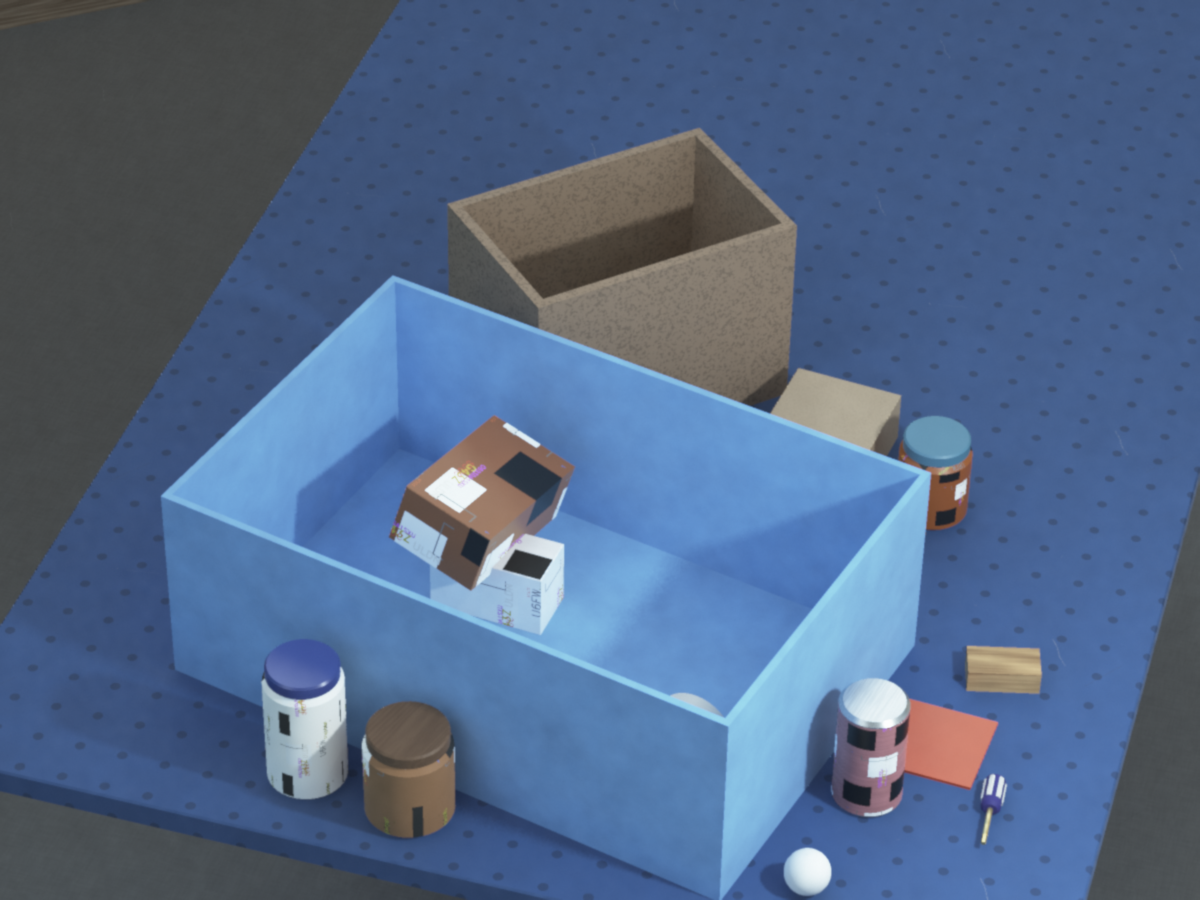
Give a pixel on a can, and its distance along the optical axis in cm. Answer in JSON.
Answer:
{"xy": [870, 747], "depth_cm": 329.6}

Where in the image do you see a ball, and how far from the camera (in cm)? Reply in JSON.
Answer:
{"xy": [807, 872], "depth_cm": 325.2}

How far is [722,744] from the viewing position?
3.15 metres

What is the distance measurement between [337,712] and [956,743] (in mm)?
592

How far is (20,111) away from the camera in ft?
18.47

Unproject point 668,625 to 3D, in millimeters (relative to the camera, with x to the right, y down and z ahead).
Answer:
(67, 173, 3554)

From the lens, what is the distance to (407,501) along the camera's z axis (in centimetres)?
347.9

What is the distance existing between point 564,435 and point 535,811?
0.45 m

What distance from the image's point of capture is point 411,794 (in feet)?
10.78

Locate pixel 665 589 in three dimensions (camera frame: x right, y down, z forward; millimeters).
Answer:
(65, 139, 3595)

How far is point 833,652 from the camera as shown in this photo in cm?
332.3

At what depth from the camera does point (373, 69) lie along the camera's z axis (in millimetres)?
4311

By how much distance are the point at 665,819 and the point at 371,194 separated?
1114 millimetres

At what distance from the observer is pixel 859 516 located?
11.388 ft

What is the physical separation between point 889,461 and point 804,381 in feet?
1.21

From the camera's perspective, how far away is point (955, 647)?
3540mm

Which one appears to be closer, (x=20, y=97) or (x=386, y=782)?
(x=386, y=782)

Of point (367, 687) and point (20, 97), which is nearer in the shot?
point (367, 687)

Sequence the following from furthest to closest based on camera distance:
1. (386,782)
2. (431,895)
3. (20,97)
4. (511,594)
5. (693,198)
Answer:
1. (20,97)
2. (431,895)
3. (693,198)
4. (511,594)
5. (386,782)
